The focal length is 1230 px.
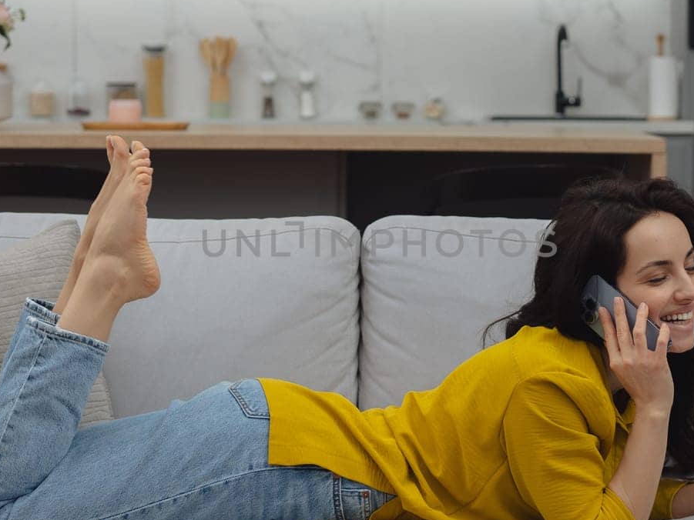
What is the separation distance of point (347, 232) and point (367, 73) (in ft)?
10.5

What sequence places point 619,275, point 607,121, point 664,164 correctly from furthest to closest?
point 607,121, point 664,164, point 619,275

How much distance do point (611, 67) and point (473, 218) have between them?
3.24 meters

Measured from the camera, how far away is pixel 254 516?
1781mm

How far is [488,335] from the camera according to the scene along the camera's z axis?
2093mm

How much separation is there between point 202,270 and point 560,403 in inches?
31.2

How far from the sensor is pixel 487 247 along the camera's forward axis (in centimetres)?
216

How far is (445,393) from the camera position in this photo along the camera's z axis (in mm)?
1788

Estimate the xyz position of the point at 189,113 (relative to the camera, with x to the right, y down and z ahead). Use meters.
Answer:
(-0.69, -0.64, 5.36)

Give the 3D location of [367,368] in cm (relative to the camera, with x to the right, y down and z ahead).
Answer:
(4, 19, 218)

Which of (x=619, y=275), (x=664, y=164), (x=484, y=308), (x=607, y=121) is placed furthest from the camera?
(x=607, y=121)

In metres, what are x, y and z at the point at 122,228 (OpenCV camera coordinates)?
(-0.33, -0.05, 1.82)

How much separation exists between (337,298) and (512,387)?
1.89 ft

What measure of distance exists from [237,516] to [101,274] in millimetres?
403

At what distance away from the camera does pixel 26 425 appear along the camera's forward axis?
174 cm

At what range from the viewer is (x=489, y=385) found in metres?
1.70

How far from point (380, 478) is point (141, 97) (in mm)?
3815

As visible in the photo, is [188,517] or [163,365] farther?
[163,365]

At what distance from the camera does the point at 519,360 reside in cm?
168

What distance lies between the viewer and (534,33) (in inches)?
206

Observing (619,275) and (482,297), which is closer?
(619,275)

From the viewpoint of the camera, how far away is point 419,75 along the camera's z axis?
209 inches

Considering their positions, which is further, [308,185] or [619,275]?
[308,185]
